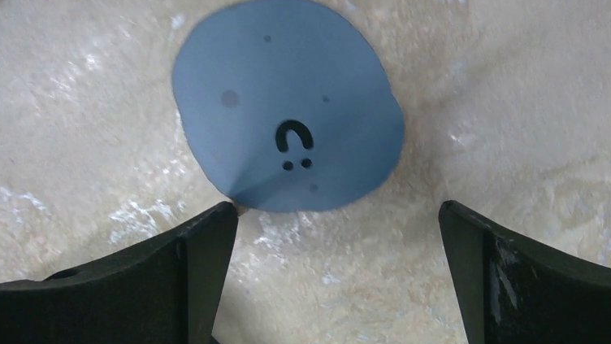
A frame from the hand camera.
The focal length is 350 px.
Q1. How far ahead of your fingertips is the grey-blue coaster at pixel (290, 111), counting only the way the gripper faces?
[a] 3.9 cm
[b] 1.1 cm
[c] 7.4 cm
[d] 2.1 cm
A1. d

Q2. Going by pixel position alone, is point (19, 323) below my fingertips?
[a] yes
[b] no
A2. a

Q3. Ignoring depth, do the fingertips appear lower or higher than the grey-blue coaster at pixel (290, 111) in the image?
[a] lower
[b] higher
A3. a

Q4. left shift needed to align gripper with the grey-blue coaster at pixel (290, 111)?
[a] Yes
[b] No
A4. a

